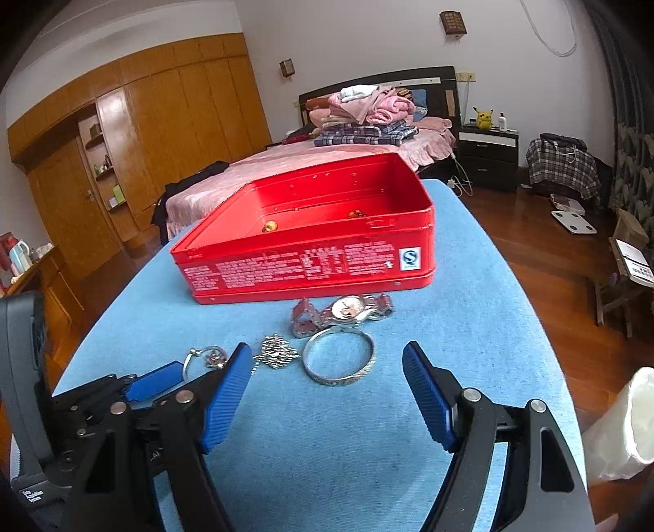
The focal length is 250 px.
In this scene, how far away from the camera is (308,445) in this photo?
11.8 centimetres

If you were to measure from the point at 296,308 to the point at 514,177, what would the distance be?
1988 millimetres

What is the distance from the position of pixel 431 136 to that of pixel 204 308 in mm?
1818

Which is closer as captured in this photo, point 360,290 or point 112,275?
point 360,290

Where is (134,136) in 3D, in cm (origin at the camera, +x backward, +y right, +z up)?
(-195.2, -228.5, 168.7)

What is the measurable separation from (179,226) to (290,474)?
5.277ft

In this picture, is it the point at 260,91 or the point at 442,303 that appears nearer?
the point at 442,303

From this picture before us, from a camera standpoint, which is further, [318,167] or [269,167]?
[269,167]

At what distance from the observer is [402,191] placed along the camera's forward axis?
308 millimetres

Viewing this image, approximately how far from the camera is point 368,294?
0.679 feet

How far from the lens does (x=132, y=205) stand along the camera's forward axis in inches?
89.04

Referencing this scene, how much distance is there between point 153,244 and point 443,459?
3.218 meters

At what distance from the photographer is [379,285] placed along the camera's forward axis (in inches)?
7.89

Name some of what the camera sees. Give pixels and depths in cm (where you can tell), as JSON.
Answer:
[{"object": "hoop", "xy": [200, 356]}, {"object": "watch", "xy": [348, 311], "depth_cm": 18.0}, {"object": "chain", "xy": [276, 352]}, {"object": "box", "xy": [307, 266], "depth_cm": 19.9}, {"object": "bangle", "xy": [339, 360]}]

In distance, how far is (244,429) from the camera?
0.132 metres

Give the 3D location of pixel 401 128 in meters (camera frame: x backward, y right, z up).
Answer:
(-1.190, 0.416, 0.847)

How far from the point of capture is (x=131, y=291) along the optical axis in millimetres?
333

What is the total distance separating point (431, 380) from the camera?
0.261 feet
